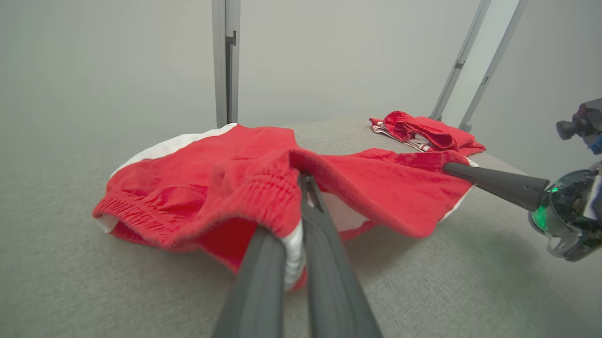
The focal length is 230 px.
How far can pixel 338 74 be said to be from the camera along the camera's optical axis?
2.650 ft

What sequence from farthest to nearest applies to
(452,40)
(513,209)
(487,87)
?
(487,87), (452,40), (513,209)

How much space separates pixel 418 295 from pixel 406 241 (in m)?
0.052

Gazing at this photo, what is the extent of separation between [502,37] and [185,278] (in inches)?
57.10

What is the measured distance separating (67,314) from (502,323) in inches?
12.76

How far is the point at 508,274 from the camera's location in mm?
223

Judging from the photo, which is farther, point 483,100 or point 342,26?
point 483,100

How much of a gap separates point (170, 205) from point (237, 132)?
7.62 inches

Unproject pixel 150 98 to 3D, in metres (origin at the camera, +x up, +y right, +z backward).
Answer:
(0.158, -0.378, -0.568)

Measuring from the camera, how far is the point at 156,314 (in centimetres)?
14.7

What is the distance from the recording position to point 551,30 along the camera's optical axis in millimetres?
839

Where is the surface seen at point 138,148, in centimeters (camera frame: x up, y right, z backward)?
(1.9, -22.7, -31.5)

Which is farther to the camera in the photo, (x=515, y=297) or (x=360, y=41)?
(x=360, y=41)

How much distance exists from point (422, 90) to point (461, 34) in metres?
0.284

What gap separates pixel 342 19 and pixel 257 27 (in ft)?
0.913

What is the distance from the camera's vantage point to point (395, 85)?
3.218ft

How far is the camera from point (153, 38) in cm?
50.8

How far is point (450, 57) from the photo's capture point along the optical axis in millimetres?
1063

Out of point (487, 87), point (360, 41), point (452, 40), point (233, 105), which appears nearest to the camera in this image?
point (233, 105)

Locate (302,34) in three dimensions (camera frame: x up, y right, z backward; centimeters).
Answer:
(37.5, 0.2, -66.9)

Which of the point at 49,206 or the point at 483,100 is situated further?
the point at 483,100

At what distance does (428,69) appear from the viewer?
3.382ft

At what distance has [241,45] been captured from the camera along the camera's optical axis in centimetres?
60.9
